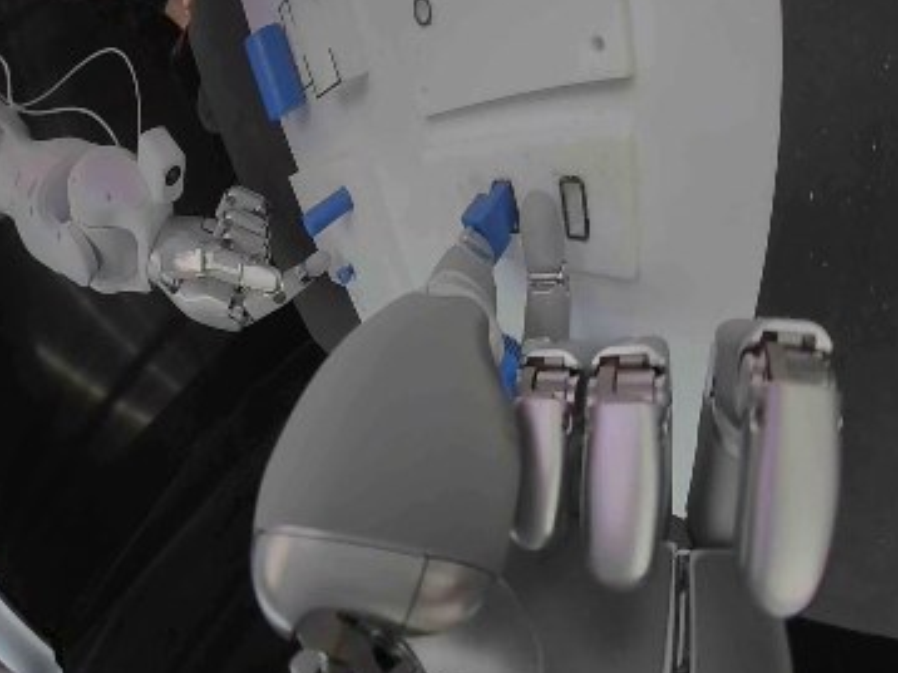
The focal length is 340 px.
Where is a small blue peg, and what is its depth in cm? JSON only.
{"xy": [490, 214], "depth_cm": 14.3}
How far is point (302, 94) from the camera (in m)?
0.233
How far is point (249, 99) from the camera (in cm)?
33.7
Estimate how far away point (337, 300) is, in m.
0.447
